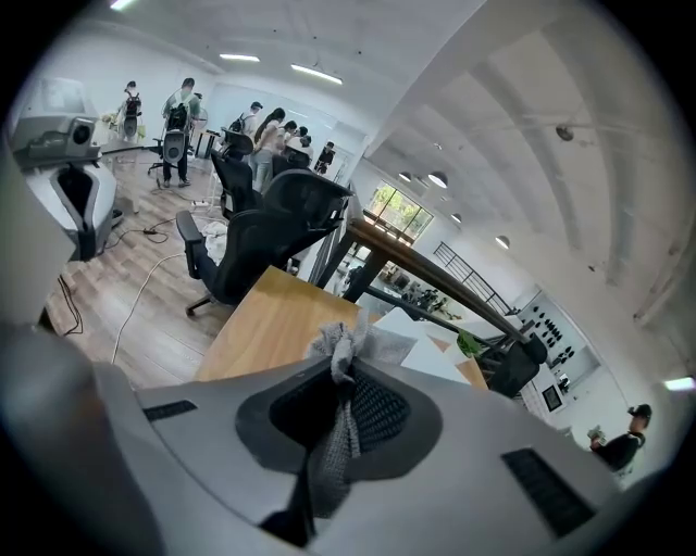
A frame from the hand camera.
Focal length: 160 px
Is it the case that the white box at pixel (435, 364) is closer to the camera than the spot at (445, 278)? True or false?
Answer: true
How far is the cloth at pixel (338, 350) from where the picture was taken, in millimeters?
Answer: 101 millimeters
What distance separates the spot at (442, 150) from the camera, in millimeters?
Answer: 3483 millimeters
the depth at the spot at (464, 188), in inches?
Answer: 174.5 inches
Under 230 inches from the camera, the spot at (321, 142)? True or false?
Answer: true
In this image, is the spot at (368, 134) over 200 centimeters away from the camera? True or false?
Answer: true
